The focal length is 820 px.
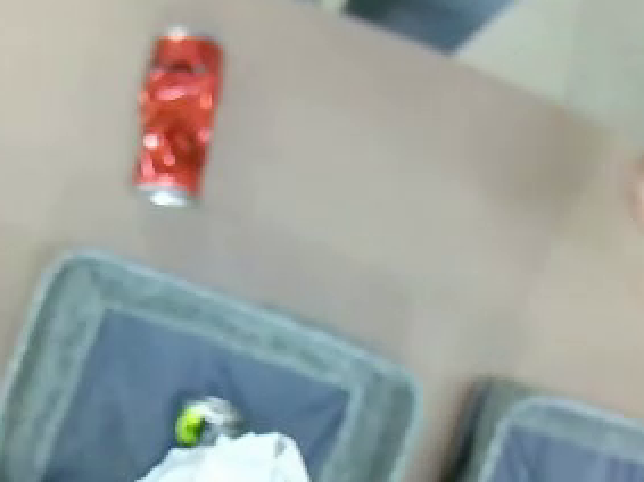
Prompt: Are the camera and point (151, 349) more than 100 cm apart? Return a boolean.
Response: False

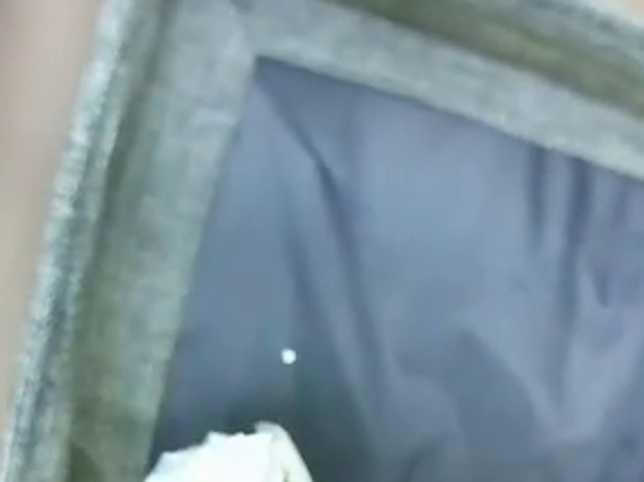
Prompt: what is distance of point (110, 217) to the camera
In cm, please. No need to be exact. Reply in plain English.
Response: The depth of point (110, 217) is 27 cm.

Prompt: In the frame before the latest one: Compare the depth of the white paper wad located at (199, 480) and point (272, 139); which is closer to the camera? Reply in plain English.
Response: From the camera's viewpoint, the closer of the white paper wad located at (199, 480) and point (272, 139) is the white paper wad located at (199, 480).

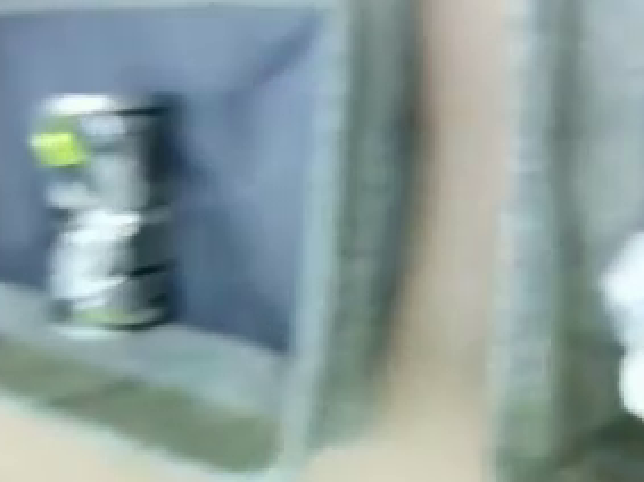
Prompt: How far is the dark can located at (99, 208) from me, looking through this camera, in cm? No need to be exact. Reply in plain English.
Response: The distance between the camera and the dark can located at (99, 208) comes out to 37 cm.

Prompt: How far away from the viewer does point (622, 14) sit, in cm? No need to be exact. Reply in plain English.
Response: The distance from the camera to point (622, 14) is 30 cm.

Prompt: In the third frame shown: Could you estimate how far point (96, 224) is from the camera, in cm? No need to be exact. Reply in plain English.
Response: From where the picture was taken, point (96, 224) is about 37 cm away.

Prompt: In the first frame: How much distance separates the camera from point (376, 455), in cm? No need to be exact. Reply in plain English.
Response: Point (376, 455) has a depth from the camera of 64 cm.

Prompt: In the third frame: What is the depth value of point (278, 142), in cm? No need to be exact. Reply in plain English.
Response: Point (278, 142) is at a depth of 37 cm.

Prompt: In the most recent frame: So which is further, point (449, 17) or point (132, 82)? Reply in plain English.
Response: When point (449, 17) and point (132, 82) are compared by camera distance, the farther is point (132, 82).

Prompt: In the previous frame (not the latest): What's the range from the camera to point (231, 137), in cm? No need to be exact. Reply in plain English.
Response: Point (231, 137) sits 29 cm from the camera.

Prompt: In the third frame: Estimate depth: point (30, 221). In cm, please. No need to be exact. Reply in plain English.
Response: The camera depth at point (30, 221) is 44 cm.

